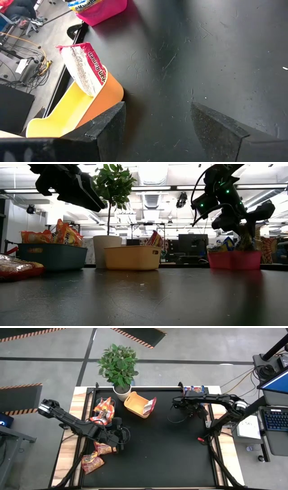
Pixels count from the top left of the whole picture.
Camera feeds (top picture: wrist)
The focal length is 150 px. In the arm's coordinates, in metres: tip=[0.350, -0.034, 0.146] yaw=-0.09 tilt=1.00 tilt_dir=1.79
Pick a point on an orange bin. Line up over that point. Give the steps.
Orange bin: pixel (67, 112)
Spot straight below the gripper: (194, 142)
Offset right in the picture: about -0.293 m
Offset up in the picture: about 0.093 m
Picture right, in the arm's axes = (cos(yaw), sin(yaw)) = (cos(-0.09), sin(-0.09)) = (0.996, -0.090)
Picture up, in the arm's axes = (-sin(yaw), cos(yaw)) = (0.090, 0.996)
Move = offset right * picture right + offset up * picture up = -0.293 * (0.996, -0.090) + 0.093 * (0.090, 0.996) = (-0.283, 0.119) m
New position = tip + move = (0.350, -0.034) + (-0.283, 0.119) = (0.067, 0.085) m
Length of the move = sqrt((-0.283)^2 + 0.119^2) = 0.307 m
Lined up already (within 0.02 m)? 0.307 >= 0.02, so no
